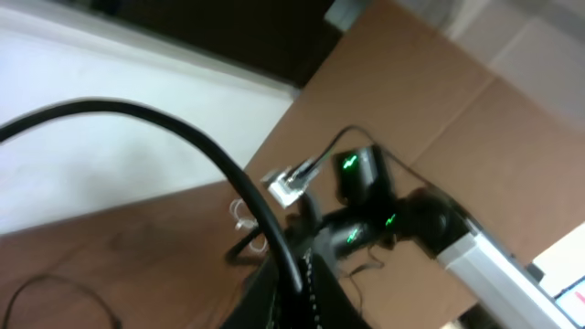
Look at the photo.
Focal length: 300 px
Q: The white plug at 288,186 or the surface at 319,182: which one is farther away from the camera?
A: The surface at 319,182
Q: Could you estimate how far the surface at 250,106 is from the camera?
A: 0.805 m
Q: Estimate the true distance between the surface at 240,135 and the white plug at 288,186.
A: 0.592 m
Q: how far the surface at 263,281 from the surface at 224,23
A: 0.643 m
